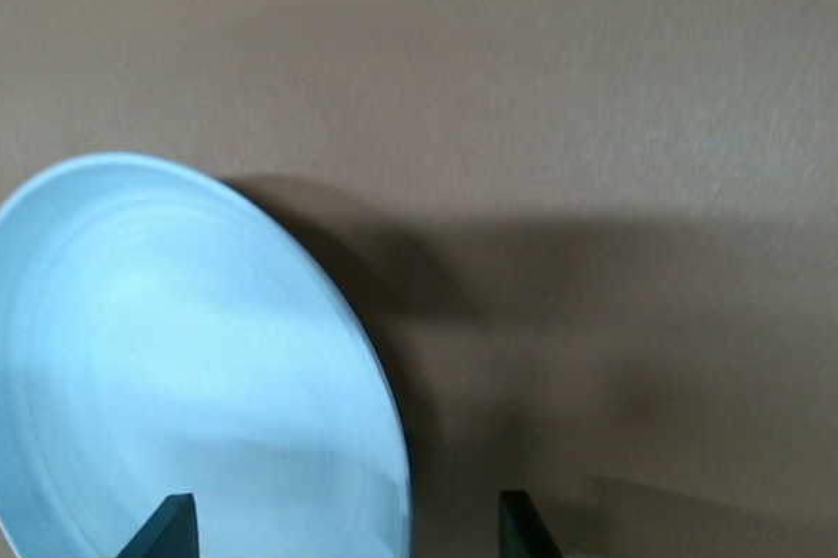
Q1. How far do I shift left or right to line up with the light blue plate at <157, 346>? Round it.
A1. Left by 8 centimetres.

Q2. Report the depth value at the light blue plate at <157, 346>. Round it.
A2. 21 centimetres.

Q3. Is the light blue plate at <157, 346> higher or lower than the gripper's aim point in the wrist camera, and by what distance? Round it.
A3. Up by 4 centimetres.

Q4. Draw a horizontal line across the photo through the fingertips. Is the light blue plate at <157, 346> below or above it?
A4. Above.

